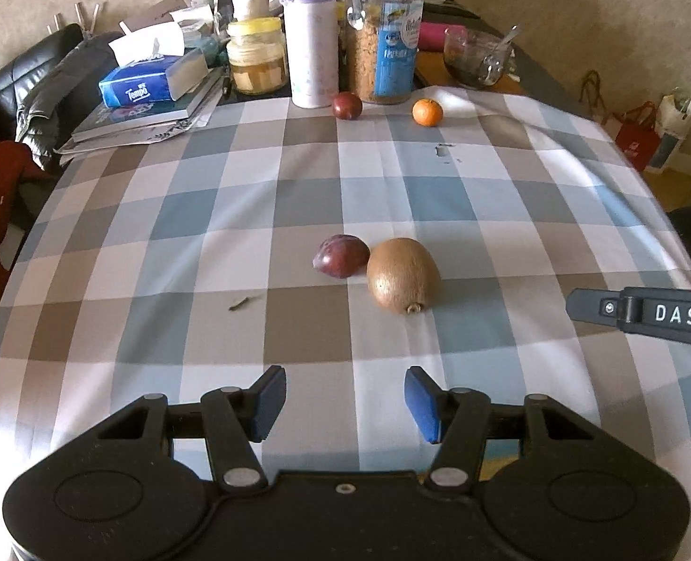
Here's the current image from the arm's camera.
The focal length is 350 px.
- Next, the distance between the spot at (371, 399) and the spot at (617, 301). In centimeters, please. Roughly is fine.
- 17 centimeters
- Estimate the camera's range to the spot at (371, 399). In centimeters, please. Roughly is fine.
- 23 centimeters
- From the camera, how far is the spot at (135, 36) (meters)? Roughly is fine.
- 0.39 meters
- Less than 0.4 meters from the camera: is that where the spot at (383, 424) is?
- Yes
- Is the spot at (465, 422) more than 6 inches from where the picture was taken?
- No
